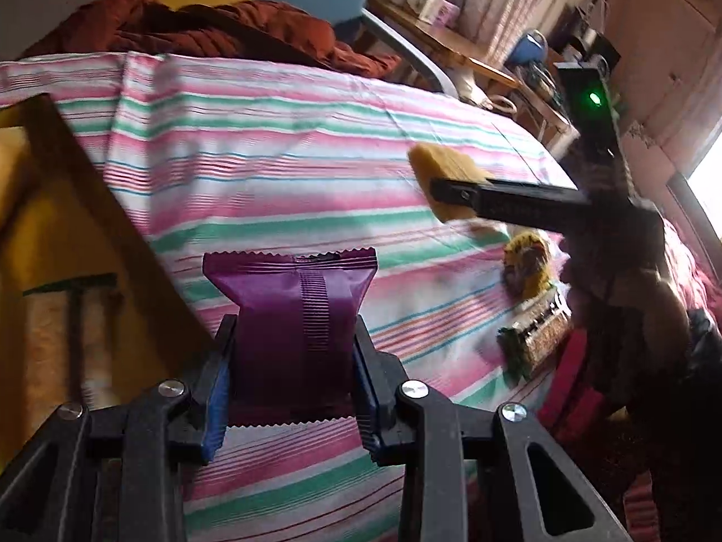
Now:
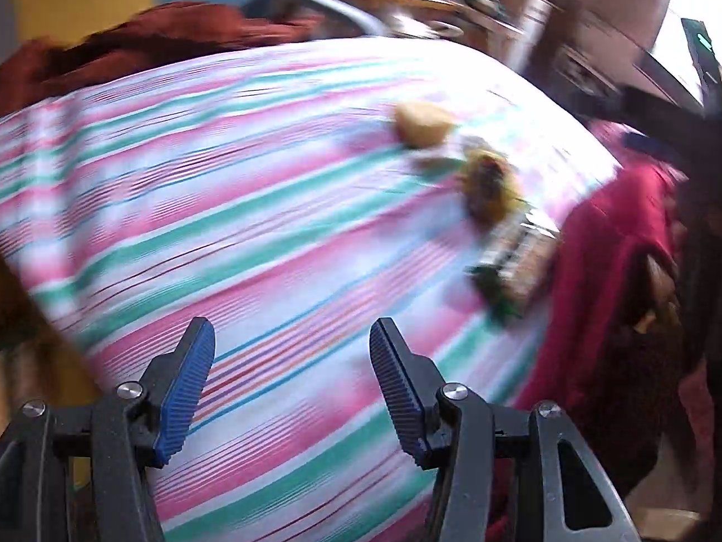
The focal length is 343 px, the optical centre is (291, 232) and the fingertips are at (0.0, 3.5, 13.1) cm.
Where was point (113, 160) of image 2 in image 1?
[210, 136]
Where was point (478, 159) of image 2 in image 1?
[523, 238]
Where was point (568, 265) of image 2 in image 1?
[573, 347]
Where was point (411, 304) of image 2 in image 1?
[450, 345]
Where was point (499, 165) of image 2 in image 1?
[541, 248]
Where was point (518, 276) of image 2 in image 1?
[535, 345]
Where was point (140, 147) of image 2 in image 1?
[238, 133]
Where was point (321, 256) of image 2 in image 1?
[384, 286]
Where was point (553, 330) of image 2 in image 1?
[551, 398]
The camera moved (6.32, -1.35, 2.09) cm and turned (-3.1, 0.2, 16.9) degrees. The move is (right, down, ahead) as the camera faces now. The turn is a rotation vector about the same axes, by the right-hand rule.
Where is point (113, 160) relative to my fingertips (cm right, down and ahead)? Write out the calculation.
In image 1: (210, 136)
Lens distortion: too large to triangulate
Depth by eye ≈ 28.5 cm
Right of the camera ≈ -16.6 cm
Down from the camera ≈ -6.7 cm
From the fingertips = (right, down, depth) - fingertips = (-16.6, -6.7, 28.5) - (0.0, 3.5, 13.1) = (-16.6, -10.2, 15.4) cm
Between the fingers? no
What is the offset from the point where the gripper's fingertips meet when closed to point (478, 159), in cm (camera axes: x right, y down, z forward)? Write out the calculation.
In image 1: (523, 238)
Lens distortion: too large to triangulate
Depth by eye ≈ 26.6 cm
Right of the camera ≈ 16.6 cm
Down from the camera ≈ -6.5 cm
From the fingertips = (right, down, depth) - fingertips = (16.6, -6.5, 26.6) - (0.0, 3.5, 13.1) = (16.6, -10.0, 13.5) cm
Between the fingers? no
